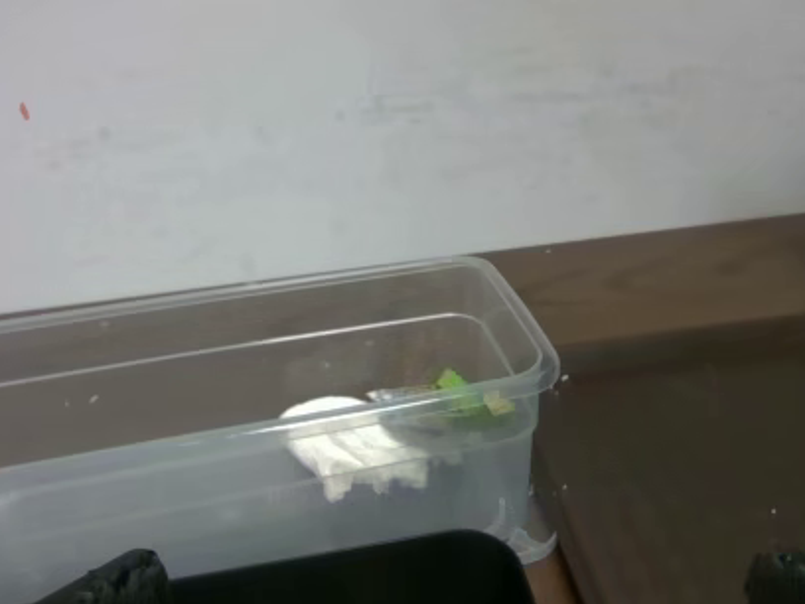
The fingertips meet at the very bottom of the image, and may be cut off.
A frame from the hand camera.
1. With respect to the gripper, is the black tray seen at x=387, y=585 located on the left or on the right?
left
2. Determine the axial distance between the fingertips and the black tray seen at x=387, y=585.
127 millimetres
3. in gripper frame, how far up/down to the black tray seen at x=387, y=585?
131 millimetres down
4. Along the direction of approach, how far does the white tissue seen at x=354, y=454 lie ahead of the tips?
144 millimetres
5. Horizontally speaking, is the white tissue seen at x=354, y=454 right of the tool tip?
no
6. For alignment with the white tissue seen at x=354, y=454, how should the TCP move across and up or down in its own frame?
41 millimetres left, 77 millimetres down
